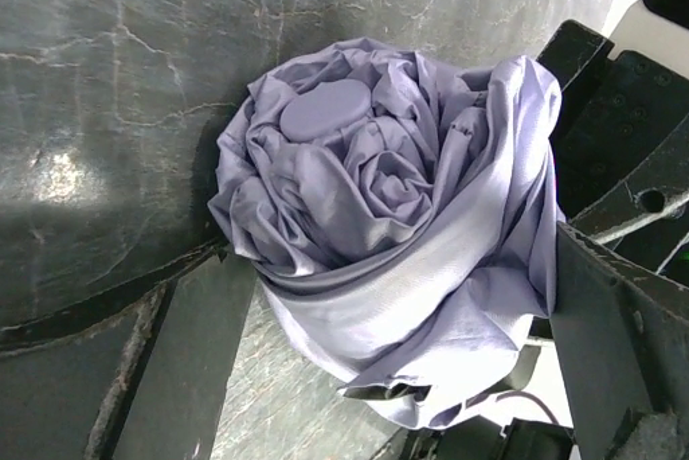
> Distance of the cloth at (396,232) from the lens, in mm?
110 millimeters, roughly.
